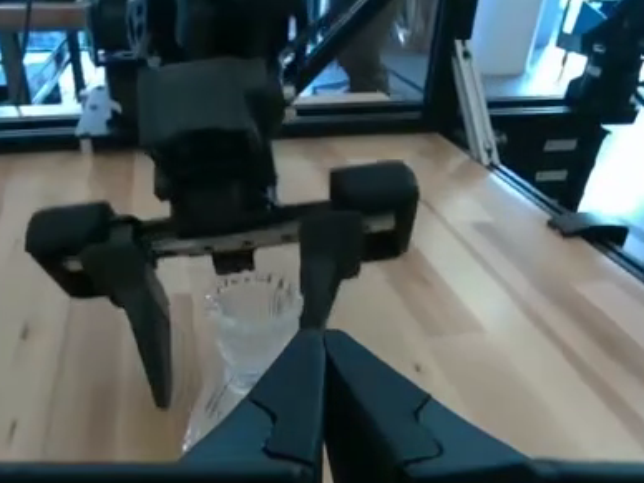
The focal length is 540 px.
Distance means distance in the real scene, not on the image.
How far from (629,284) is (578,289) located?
0.041m

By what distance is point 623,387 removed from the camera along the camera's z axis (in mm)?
309

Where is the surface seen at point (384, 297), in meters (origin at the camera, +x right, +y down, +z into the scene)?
(0.042, 0.039, 0.372)

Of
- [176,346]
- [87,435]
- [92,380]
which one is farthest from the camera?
[176,346]

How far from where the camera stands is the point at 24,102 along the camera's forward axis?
5.991 feet

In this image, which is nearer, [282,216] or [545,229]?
[282,216]

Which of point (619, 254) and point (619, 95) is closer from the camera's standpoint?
point (619, 254)

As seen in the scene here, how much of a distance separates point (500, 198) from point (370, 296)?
0.220 m

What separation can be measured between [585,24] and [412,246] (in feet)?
1.635

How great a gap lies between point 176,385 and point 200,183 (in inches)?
4.48

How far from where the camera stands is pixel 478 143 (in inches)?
24.25

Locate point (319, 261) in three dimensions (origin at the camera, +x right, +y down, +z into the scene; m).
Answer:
(-0.002, 0.009, 0.246)

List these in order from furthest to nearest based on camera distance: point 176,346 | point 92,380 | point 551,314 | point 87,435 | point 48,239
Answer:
point 551,314 > point 176,346 > point 92,380 > point 87,435 > point 48,239

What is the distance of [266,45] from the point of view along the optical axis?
0.260m

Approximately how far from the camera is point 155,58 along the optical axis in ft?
0.883

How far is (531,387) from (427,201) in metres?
0.239

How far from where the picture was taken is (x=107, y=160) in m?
0.566

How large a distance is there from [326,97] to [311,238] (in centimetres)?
52.4

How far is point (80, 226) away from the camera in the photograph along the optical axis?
0.764ft

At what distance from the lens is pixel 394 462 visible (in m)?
0.060

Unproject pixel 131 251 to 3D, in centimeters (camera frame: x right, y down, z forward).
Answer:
(-8.4, 0.4, 23.2)

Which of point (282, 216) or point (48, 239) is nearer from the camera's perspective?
point (48, 239)

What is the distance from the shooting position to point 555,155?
0.738 m
